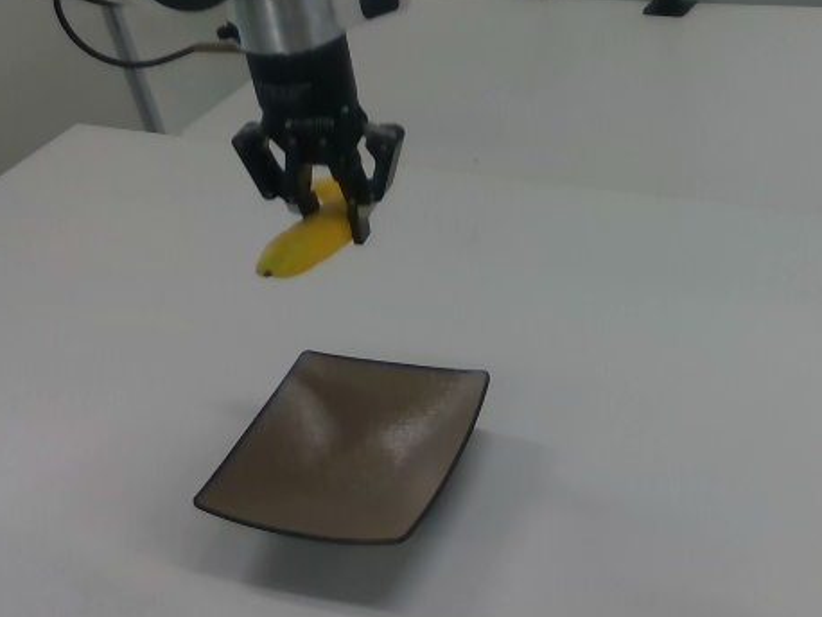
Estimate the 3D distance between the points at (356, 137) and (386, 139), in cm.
2.5
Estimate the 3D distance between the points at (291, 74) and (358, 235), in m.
0.156
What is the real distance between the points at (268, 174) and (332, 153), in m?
0.068
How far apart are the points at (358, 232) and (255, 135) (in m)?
0.111
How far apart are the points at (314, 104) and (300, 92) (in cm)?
1.4
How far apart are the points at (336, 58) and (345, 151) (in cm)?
7.8
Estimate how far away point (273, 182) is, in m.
0.872
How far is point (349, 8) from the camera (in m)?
0.784
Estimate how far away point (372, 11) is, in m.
0.800
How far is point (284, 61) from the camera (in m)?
0.789
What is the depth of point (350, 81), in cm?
82.4
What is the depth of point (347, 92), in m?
0.818
